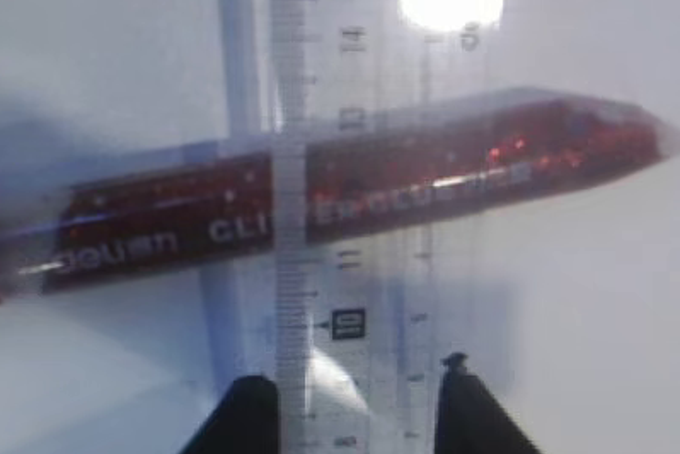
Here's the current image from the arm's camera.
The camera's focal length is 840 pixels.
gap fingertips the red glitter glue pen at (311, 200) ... 35 millimeters
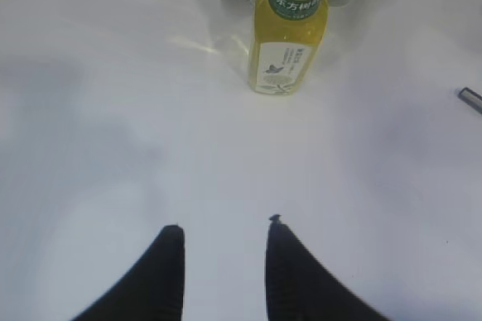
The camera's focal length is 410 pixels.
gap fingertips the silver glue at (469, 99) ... 437 millimeters
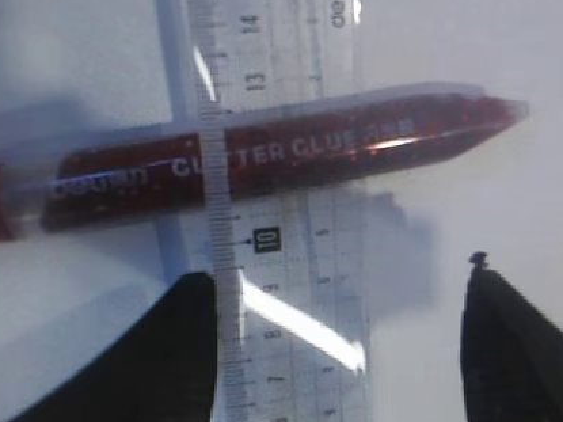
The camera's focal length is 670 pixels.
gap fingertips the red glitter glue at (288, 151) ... 32 millimeters
